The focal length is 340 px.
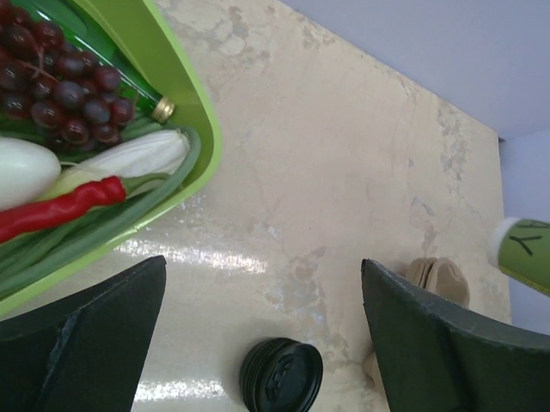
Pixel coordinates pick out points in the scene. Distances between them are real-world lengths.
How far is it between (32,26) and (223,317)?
31.7 cm

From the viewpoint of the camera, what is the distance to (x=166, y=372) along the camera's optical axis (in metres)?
0.343

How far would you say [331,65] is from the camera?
1.794 ft

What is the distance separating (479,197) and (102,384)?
0.802 m

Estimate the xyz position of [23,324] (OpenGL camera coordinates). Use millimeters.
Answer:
(-58, -26, -75)

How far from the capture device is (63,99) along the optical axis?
239mm

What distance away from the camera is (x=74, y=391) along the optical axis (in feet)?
0.264

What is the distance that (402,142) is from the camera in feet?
2.012

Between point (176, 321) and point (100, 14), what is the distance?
33.0 cm

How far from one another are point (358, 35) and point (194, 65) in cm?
30.9

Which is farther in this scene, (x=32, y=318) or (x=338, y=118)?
(x=338, y=118)

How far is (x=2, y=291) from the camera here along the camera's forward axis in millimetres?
226

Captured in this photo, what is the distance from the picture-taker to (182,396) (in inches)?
13.66

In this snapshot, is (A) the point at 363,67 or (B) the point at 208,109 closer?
(B) the point at 208,109

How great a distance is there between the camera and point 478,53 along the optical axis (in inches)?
23.11

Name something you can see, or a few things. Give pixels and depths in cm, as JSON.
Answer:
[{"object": "cup", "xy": [522, 249], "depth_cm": 34.1}, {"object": "lid", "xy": [280, 376], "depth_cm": 37.0}]

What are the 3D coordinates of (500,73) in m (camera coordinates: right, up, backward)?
(0.419, 0.258, -0.631)

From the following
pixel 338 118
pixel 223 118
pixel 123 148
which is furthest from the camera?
pixel 338 118
